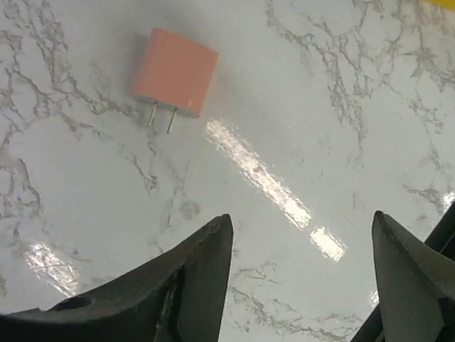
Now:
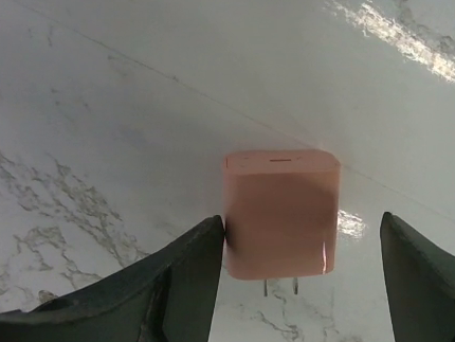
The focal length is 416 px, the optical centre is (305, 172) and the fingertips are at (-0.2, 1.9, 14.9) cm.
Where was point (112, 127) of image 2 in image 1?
out of view
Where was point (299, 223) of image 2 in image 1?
[189, 75]
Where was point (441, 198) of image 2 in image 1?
[272, 122]
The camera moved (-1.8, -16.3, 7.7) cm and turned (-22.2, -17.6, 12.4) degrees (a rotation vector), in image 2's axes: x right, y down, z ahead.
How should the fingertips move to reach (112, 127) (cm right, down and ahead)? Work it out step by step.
Same point in image 1: out of view, so can't triangulate
Depth ≈ 15.2 cm
Right of the camera = (x − centre x) × depth / focal length = (112 − 305) × 15.2 / 416 = -7.1 cm
Down from the camera = (y − centre y) × depth / focal length = (127 − 172) × 15.2 / 416 = -1.6 cm
From the fingertips = (right, down, depth) − fingertips = (-7.1, -1.6, 15.2) − (-0.2, 1.9, 14.9) = (-6.9, -3.5, 0.3) cm
Between the fingers? no
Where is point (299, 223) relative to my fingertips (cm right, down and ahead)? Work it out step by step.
Same point in image 1: (189, 75)
Lens distortion: small
Without the rotation = (189, 75) rotated by (22.2, 17.6, -12.4) degrees = (273, -93)
Shift in y = -93 − 223 = -316 px
Pixels from centre = -93 − 172 = -265 px
Depth = (focal length × move down − pixels from centre × move ahead) / shift = (416 × (-16.3) − (-265) × 7.7) / (-316) = (-6780.8 − (-2040.5)) / (-316) = -4740.3 / (-316) = 15.0 cm
Right of the camera = (x − centre x) × depth / focal length = (299 − 305) × 15.0 / 416 = -0.2 cm
Down from the camera = (y − centre y) × depth / focal length = (223 − 172) × 15.0 / 416 = 1.8 cm
From the fingertips = (right, down, depth) − fingertips = (-0.2, 1.8, 15.0) − (-0.2, 1.9, 14.9) = (0.0, -0.1, 0.1) cm
Between the fingers? yes
